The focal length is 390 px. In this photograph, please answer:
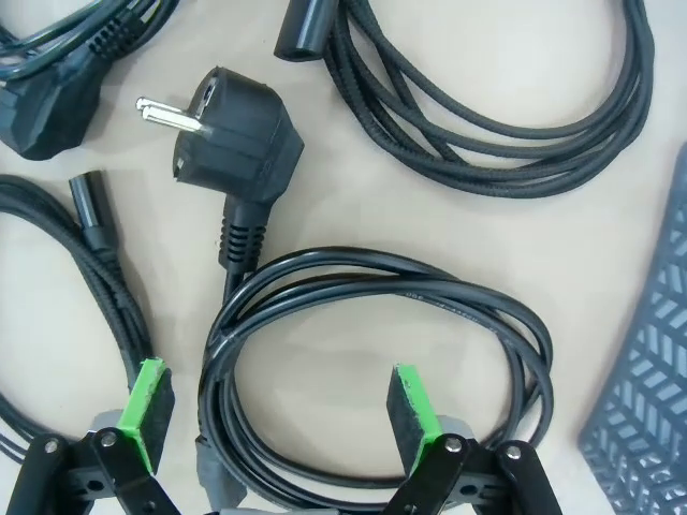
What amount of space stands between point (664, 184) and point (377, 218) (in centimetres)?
15.4

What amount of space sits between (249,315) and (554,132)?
13.6 cm

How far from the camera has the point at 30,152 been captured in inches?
3.94

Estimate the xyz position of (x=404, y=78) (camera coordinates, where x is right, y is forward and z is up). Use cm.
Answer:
(2.2, 13.0, 6.8)

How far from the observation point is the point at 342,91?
0.126 m

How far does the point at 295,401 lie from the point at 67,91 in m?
0.156

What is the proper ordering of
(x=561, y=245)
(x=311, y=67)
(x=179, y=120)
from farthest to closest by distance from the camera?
(x=561, y=245), (x=311, y=67), (x=179, y=120)

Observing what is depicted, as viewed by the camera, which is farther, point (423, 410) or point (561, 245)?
point (561, 245)

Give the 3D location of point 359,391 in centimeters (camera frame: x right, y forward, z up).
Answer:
(0.7, 16.9, -5.6)

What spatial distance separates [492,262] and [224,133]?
114mm

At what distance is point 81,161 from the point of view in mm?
131

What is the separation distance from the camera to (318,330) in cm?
15.9

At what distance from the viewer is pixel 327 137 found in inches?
5.37

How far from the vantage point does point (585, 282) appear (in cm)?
16.1

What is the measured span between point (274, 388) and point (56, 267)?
0.115 meters

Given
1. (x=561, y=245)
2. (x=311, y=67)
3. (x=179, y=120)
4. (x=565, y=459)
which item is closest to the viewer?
(x=179, y=120)

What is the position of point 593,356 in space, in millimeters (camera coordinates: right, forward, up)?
(132, 175, -48)

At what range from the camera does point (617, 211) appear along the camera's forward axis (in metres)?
0.151

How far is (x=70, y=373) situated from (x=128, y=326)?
0.064m

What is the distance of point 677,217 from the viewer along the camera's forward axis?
14.4 centimetres

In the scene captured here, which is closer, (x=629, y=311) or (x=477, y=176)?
(x=477, y=176)

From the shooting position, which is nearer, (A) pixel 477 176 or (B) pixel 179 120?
(B) pixel 179 120

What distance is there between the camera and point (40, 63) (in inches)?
3.46
